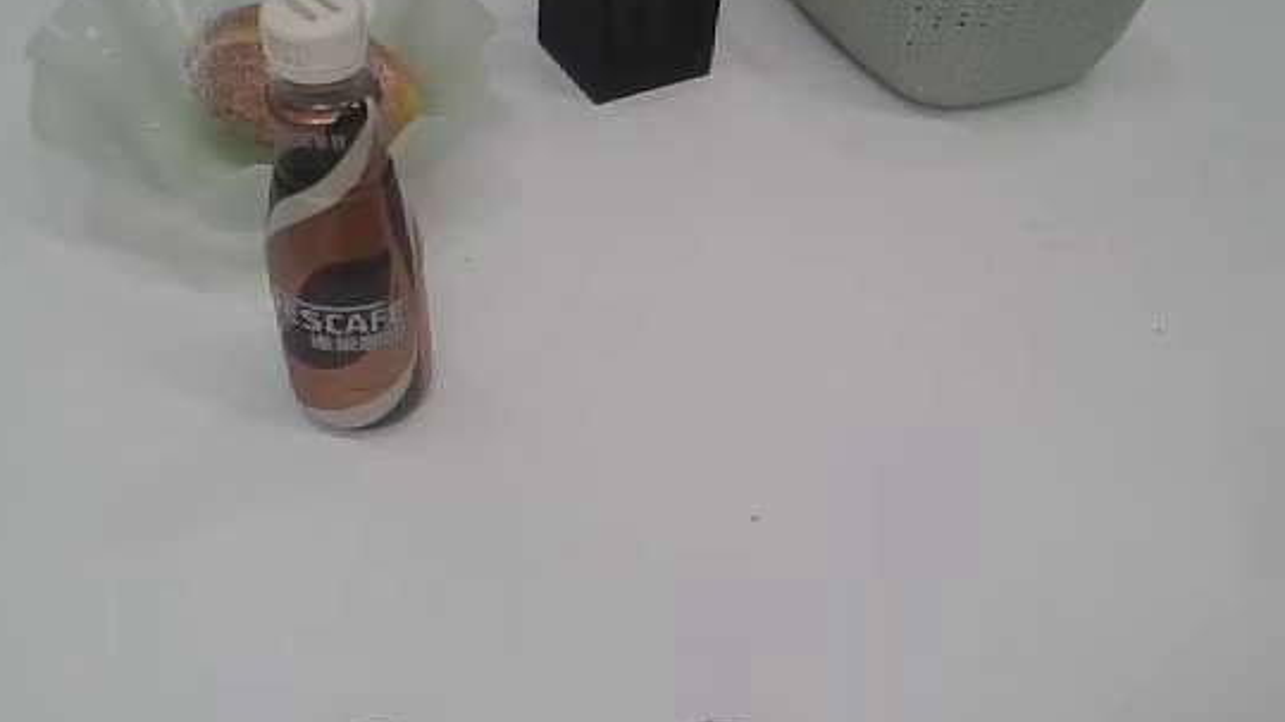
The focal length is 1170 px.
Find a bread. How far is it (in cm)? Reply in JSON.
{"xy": [222, 63], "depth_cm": 54.9}
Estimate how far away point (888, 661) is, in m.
0.408
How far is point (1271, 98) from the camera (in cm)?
63.0
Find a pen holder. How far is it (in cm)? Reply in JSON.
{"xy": [630, 29], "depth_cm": 59.7}
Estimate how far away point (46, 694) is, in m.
0.396
